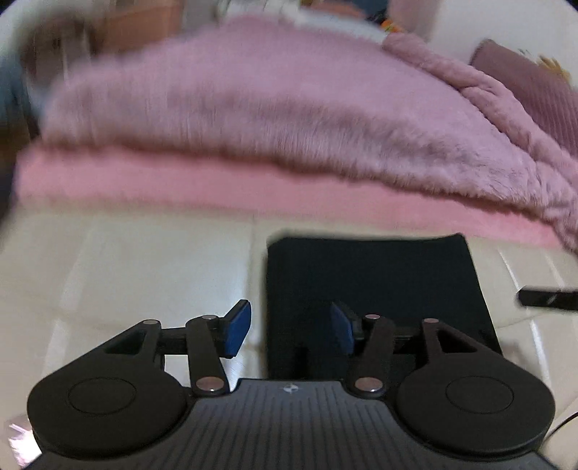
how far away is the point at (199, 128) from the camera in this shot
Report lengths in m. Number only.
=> 0.294
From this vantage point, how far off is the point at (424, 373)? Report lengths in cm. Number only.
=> 5.9
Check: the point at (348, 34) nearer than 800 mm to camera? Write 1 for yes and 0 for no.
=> 0
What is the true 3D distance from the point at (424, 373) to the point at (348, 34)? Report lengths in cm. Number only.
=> 208.8
